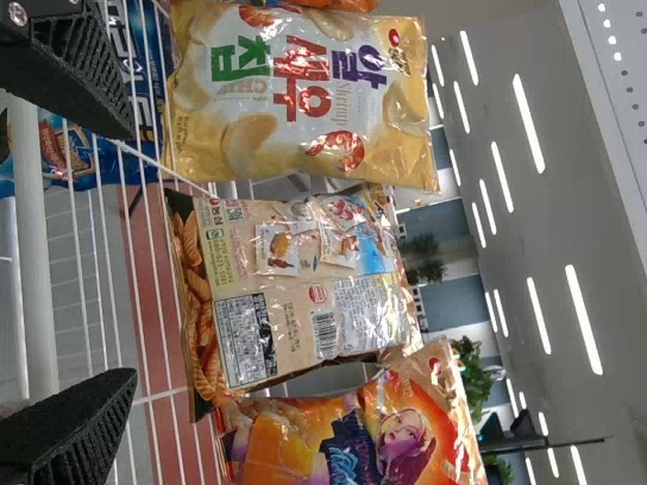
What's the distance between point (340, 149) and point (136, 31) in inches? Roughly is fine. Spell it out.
nine inches

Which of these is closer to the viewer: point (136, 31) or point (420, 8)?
point (136, 31)

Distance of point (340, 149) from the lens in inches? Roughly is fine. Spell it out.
sixteen inches

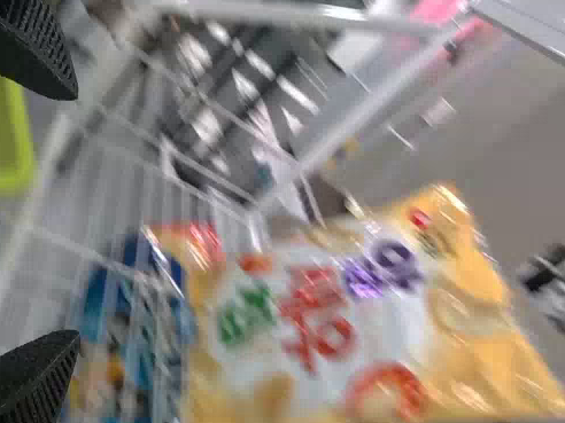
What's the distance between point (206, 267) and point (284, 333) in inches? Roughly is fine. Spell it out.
four inches

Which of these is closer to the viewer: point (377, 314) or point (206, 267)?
point (377, 314)

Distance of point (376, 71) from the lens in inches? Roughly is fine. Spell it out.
ninety-one inches

